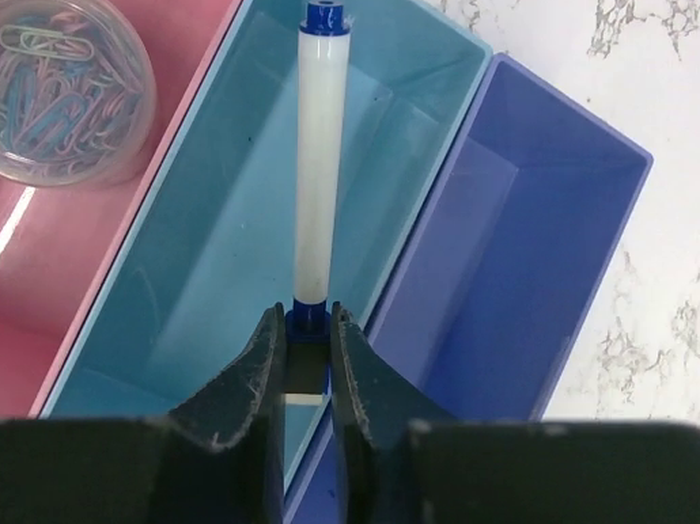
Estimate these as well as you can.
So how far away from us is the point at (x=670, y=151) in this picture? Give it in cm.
Around 28.4 centimetres.
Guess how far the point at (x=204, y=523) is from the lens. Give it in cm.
Around 5.1 centimetres.
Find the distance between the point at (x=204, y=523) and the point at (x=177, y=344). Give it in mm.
Around 172 millimetres.
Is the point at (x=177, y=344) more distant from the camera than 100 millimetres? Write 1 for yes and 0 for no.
1
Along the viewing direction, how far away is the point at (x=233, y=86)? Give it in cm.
Around 20.8 centimetres.
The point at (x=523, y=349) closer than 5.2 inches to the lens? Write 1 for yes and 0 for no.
0
